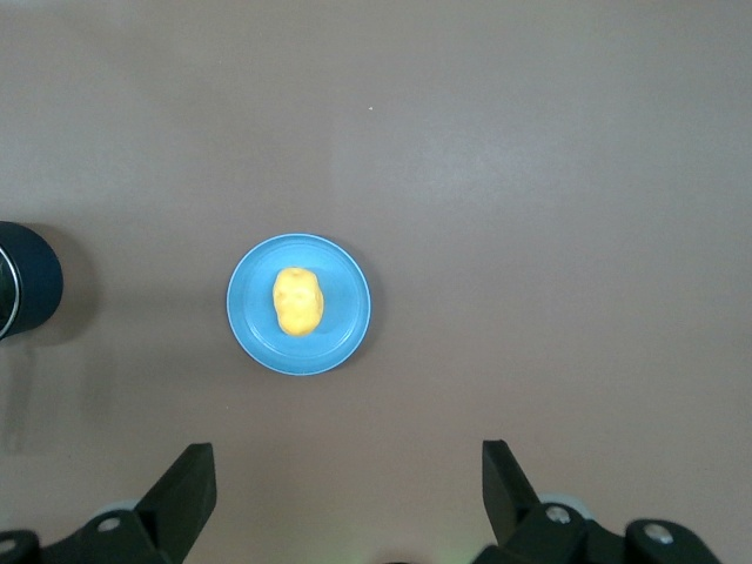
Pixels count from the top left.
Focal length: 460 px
Planning a pinch grasp: is the light-blue plate located at x=309, y=355 narrower than the 0.5 meters finger gap?
Yes
How long does the yellow potato located at x=299, y=299 measure from end to end in m? Round it. Leave out the unit.
0.09
how wide would u say the yellow potato located at x=299, y=299 is
Use m. Round it. Leave out the unit.
0.06
